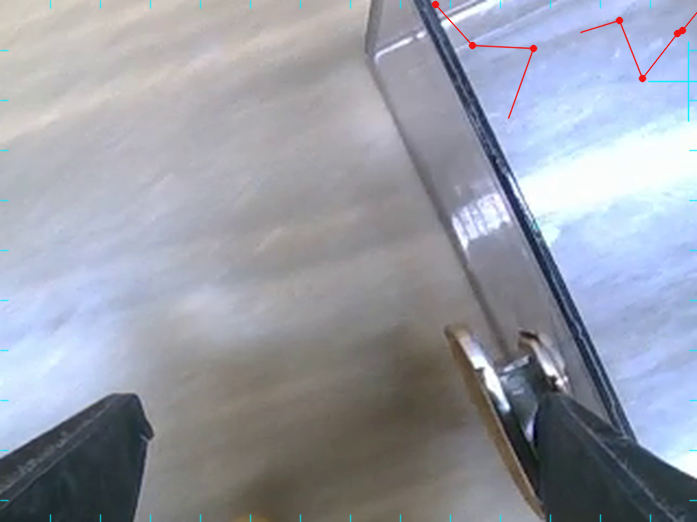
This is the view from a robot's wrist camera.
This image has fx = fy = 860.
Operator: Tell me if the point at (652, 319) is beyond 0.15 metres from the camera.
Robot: yes
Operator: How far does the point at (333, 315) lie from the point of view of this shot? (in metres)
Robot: 0.191
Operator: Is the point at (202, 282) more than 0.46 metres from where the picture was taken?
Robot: no
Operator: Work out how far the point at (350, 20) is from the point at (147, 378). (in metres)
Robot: 0.091
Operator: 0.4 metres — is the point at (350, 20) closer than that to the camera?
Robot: yes
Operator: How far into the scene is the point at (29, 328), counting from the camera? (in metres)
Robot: 0.187
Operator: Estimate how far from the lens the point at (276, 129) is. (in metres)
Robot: 0.191
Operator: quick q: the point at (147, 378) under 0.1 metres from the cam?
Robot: no
